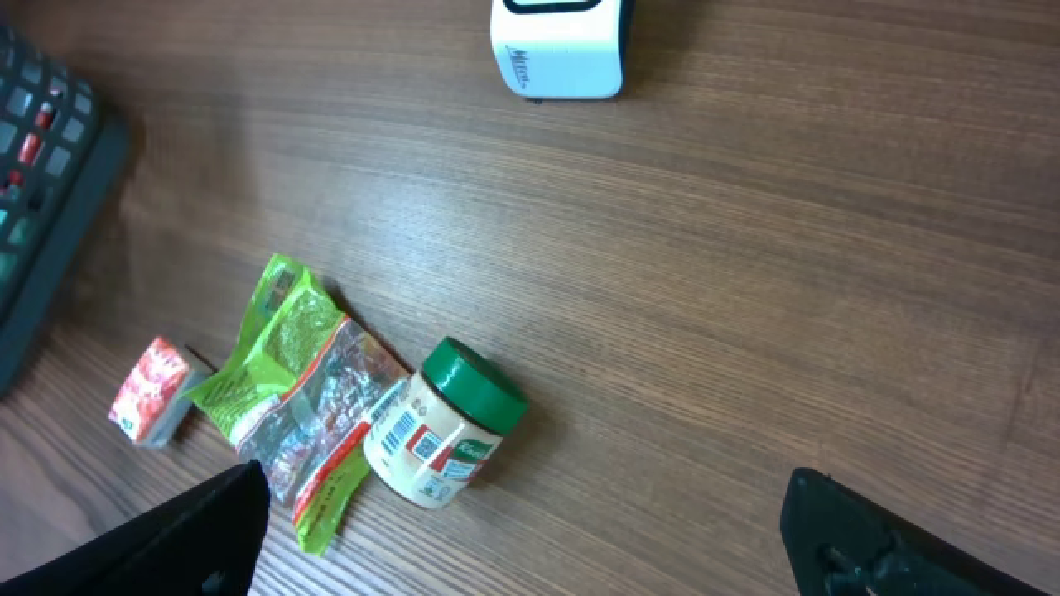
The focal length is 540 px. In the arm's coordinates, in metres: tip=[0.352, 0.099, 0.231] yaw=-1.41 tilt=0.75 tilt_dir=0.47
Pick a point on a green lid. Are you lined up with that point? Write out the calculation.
Green lid: pixel (461, 373)
Spot straight below the gripper: (640, 463)
Offset right in the image: about -0.089 m
Offset up in the image: about 0.049 m
Image right, in the arm's axes = (cos(yaw), sin(yaw)) = (cos(-1.41), sin(-1.41)) = (0.160, -0.987)
Image up, in the arm's axes = (-sin(yaw), cos(yaw)) = (0.987, 0.160)
Move = offset right * image right + offset up * image up = -0.089 * (0.160, -0.987) + 0.049 * (0.987, 0.160) = (0.034, 0.096) m
Target = tip + move = (0.352, 0.099) + (0.034, 0.096) = (0.386, 0.195) m
Distance to move = sqrt(0.034^2 + 0.096^2) = 0.102 m
Lined up (within 0.02 m)? 0.102 >= 0.02, so no
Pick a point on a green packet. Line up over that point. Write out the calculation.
Green packet: pixel (295, 389)
Spot straight below the gripper: (640, 463)
Offset right in the image: about -0.239 m
Offset up in the image: about 0.048 m
Image right, in the arm's axes = (cos(yaw), sin(yaw)) = (cos(-1.41), sin(-1.41)) = (0.160, -0.987)
Image up, in the arm's axes = (-sin(yaw), cos(yaw)) = (0.987, 0.160)
Move = offset right * image right + offset up * image up = -0.239 * (0.160, -0.987) + 0.048 * (0.987, 0.160) = (0.009, 0.244) m
Target = tip + move = (0.352, 0.099) + (0.009, 0.244) = (0.361, 0.343) m
Distance to move = sqrt(0.009^2 + 0.244^2) = 0.244 m
Lined up before moving (within 0.02 m)? 0.244 >= 0.02, so no
